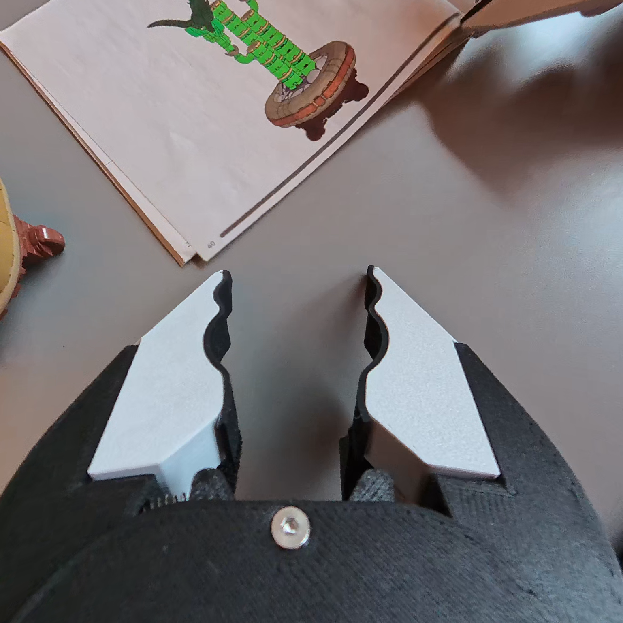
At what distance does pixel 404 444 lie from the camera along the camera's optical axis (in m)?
0.067

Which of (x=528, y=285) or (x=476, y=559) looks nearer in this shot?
(x=476, y=559)

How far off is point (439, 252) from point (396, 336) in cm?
8.0

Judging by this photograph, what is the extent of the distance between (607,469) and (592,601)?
0.127m

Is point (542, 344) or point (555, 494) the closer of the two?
point (555, 494)

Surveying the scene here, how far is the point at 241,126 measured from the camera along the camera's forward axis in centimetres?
16.5

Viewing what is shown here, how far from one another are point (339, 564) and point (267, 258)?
0.416ft

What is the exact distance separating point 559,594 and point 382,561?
2.5cm

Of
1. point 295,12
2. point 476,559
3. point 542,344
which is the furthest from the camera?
point 295,12

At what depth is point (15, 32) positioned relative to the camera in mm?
173

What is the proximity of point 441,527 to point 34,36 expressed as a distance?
285 millimetres

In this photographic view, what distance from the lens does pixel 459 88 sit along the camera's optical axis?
0.556ft

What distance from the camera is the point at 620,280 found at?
155 mm

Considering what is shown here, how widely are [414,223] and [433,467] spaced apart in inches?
4.84

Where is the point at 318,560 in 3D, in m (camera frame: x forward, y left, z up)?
(0.048, -0.001, -0.035)

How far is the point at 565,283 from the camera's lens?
15.5 centimetres

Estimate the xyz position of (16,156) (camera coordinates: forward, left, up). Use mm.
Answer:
(162, 154, 81)

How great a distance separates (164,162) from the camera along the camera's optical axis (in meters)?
0.162

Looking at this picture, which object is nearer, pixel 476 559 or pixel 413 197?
pixel 476 559

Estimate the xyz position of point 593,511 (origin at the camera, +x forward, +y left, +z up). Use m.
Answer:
(0.058, -0.048, -0.034)

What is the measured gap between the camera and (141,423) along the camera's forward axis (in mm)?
70

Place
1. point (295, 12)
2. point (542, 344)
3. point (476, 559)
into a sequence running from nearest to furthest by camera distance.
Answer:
1. point (476, 559)
2. point (542, 344)
3. point (295, 12)

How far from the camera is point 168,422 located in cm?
7.1
